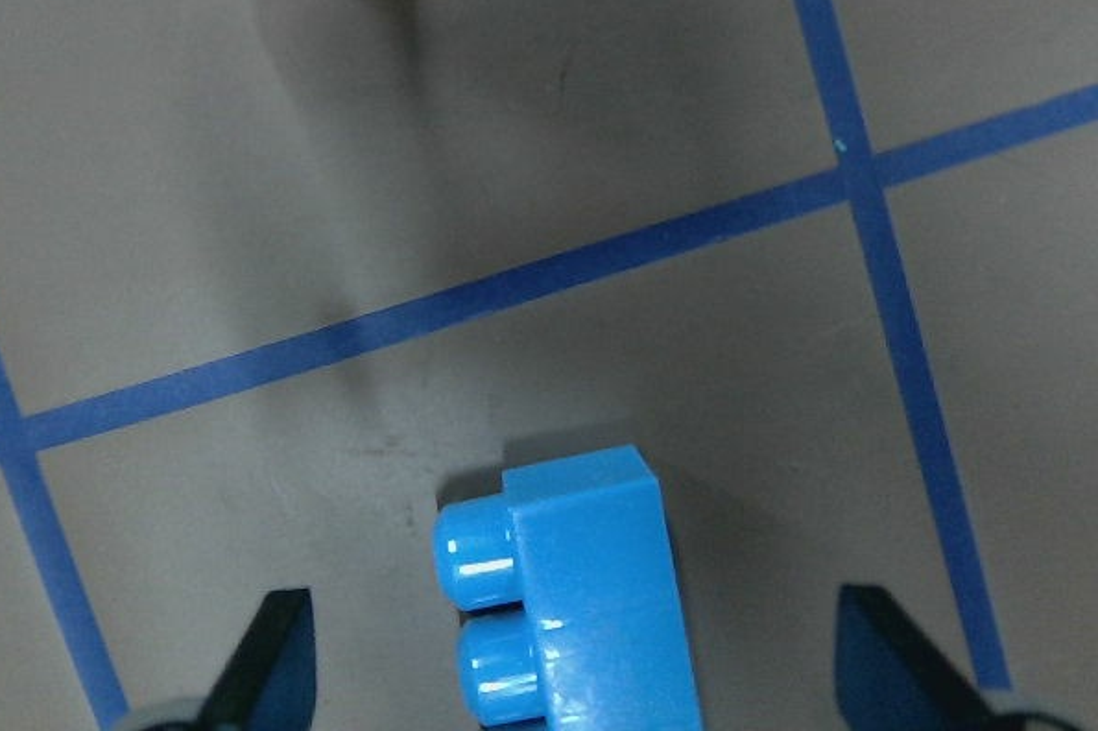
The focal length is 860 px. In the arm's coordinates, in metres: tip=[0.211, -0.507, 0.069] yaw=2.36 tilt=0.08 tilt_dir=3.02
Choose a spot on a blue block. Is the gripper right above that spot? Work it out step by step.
Blue block: pixel (578, 648)
Where the gripper would land: (553, 517)
Gap right in the image ≈ 0.005 m
Gap up in the image ≈ -0.033 m
Image right, in the arm's axes = (cos(yaw), sin(yaw)) = (cos(2.36), sin(2.36)) = (-0.710, 0.704)
Image up, in the arm's axes = (-sin(yaw), cos(yaw)) = (-0.704, -0.710)
Move = gap right * image right + gap up * image up = 0.005 * (-0.710, 0.704) + (-0.033) * (-0.704, -0.710) = (0.020, 0.027) m
Target = tip + move = (0.211, -0.507) + (0.020, 0.027) = (0.231, -0.480) m
Distance to move = sqrt(0.020^2 + 0.027^2) = 0.034 m
Lined up (within 0.02 m)? 0.034 >= 0.02, so no
